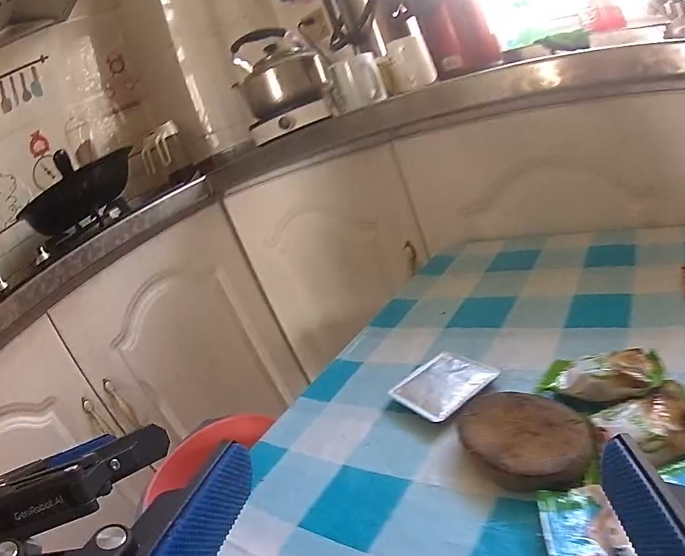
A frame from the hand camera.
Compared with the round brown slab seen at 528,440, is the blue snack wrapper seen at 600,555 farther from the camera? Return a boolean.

False

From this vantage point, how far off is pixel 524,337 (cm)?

33.4 cm

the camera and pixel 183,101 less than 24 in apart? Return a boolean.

False

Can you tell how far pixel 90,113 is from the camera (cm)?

111.5 cm

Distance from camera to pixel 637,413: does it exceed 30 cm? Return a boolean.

False

